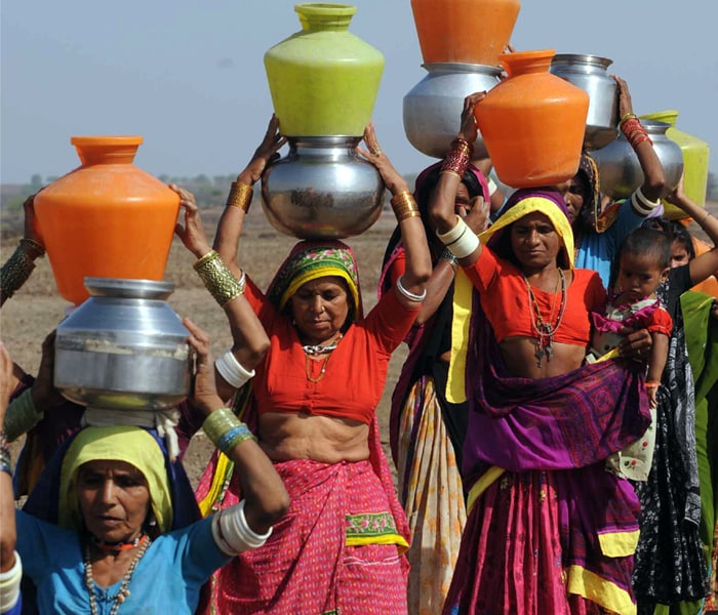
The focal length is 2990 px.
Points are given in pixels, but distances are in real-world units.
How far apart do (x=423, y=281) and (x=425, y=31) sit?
2427 millimetres

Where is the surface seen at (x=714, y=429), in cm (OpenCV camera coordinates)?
(166, 57, 1399)

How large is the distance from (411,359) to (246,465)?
17.2ft

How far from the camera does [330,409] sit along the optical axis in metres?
10.5

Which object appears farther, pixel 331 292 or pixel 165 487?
pixel 331 292

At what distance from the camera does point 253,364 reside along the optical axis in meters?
9.84

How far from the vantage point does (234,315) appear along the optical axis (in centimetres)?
970

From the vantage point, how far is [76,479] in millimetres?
7965

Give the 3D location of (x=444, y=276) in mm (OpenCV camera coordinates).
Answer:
(344, -126, 12016)

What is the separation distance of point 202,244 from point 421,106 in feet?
10.3

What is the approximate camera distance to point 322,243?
35.0ft

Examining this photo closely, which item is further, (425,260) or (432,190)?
(432,190)

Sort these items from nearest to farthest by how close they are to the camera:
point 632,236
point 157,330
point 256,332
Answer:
point 157,330, point 256,332, point 632,236

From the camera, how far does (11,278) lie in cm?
966

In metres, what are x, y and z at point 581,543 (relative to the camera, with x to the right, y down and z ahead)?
(0.83, 0.89, 11.23)

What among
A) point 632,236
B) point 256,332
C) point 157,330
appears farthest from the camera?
point 632,236

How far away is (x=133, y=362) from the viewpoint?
7469 millimetres

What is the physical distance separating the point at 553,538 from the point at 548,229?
116 cm

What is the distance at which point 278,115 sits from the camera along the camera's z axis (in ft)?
34.9

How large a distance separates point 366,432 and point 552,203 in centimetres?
116

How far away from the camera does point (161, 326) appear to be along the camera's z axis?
7586 mm

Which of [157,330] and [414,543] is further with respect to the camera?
[414,543]

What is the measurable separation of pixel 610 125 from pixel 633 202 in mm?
624
